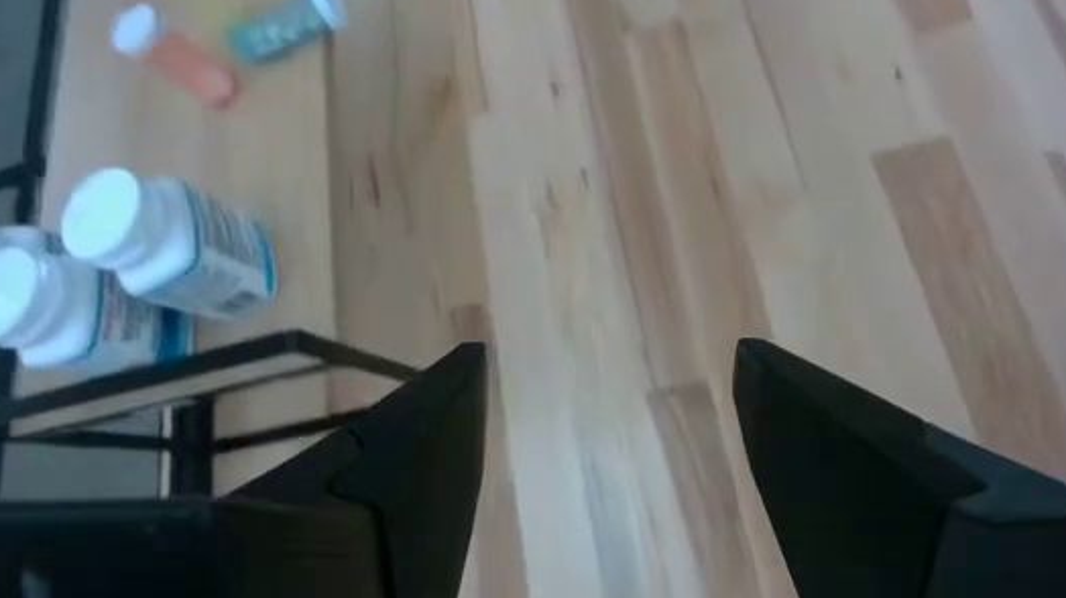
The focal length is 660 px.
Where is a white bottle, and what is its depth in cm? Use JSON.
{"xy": [184, 249], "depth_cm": 27.3}
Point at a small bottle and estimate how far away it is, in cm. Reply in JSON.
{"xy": [147, 39], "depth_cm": 32.5}
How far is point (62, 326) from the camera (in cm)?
27.1
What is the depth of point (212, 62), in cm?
36.7
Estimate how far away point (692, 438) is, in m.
0.39
